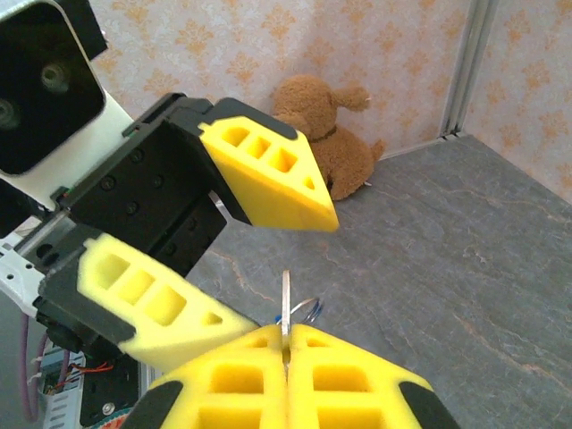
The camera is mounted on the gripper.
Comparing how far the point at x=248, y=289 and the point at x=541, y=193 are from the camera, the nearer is the point at x=248, y=289.
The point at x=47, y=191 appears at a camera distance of 140 millimeters.
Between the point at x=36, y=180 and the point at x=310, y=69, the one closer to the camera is the point at x=36, y=180.
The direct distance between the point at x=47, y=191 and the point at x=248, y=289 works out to 420 millimeters.
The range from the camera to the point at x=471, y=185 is 662 millimeters.
